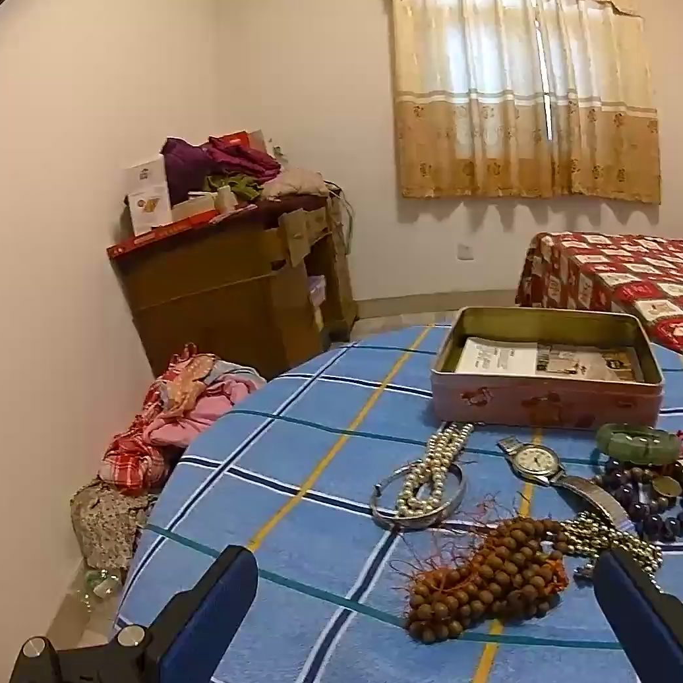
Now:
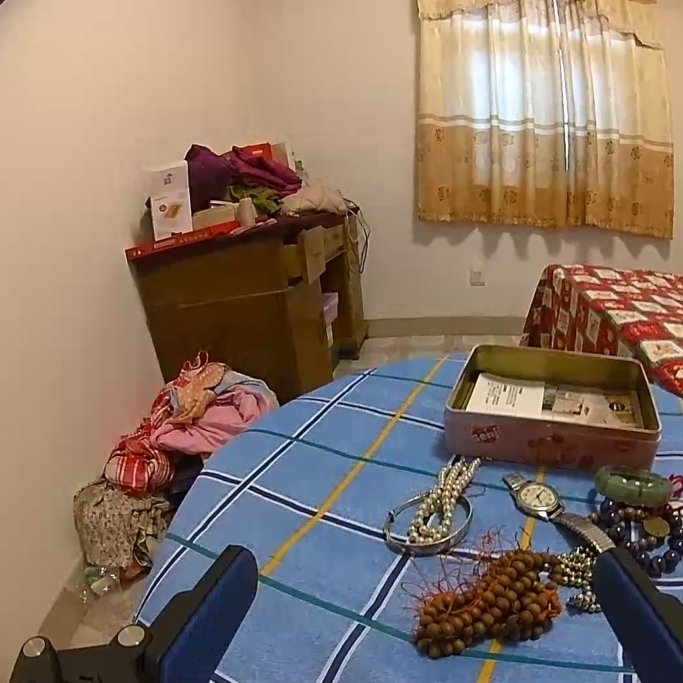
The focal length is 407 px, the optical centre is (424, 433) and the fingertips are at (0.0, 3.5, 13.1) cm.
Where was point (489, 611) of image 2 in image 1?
[487, 587]
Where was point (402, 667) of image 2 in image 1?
[393, 655]
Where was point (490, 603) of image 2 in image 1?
[488, 579]
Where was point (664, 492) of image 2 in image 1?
[673, 450]
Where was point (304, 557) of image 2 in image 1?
[285, 539]
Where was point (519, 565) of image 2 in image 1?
[519, 535]
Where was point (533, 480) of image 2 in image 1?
[529, 444]
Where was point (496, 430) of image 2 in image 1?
[488, 392]
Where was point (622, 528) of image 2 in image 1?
[630, 489]
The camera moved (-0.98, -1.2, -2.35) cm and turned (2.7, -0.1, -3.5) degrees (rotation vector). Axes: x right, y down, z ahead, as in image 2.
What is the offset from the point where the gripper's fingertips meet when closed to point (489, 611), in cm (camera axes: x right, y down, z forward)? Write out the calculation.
Match in image 1: (487, 587)
Lens distortion: too large to triangulate
Depth ≈ 21.2 cm
Right of the camera ≈ 3.7 cm
Down from the camera ≈ 10.0 cm
Offset = (right, down, depth) - fingertips = (3.7, 10.0, 21.2) - (0.0, 3.5, 13.1) = (3.7, 6.5, 8.1) cm
Would the fingertips close on that exact spot? no
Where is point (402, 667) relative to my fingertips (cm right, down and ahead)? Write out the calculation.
Match in image 1: (393, 655)
Lens distortion: too large to triangulate
Depth ≈ 19.5 cm
Right of the camera ≈ -1.2 cm
Down from the camera ≈ 12.7 cm
Offset = (right, down, depth) - fingertips = (-1.2, 12.7, 19.5) - (0.0, 3.5, 13.1) = (-1.2, 9.2, 6.4) cm
Would the fingertips close on that exact spot? no
